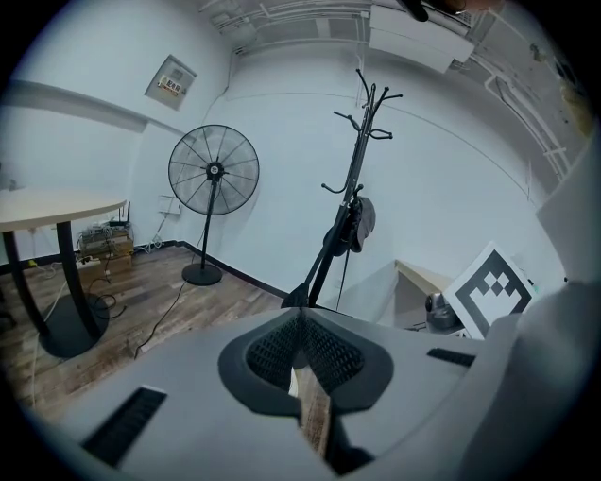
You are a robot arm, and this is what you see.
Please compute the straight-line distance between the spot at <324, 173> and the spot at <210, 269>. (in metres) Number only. 1.59
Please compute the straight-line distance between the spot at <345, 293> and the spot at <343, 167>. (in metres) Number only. 1.18
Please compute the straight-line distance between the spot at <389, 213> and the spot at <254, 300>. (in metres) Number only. 1.48
